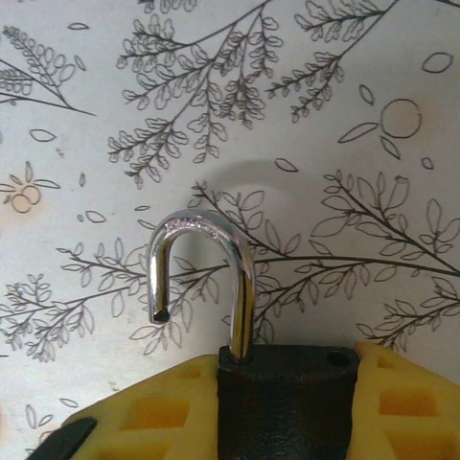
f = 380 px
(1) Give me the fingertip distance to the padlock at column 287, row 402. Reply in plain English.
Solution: From the fingertips, the distance to the padlock at column 287, row 402 comes to 1.6 cm.
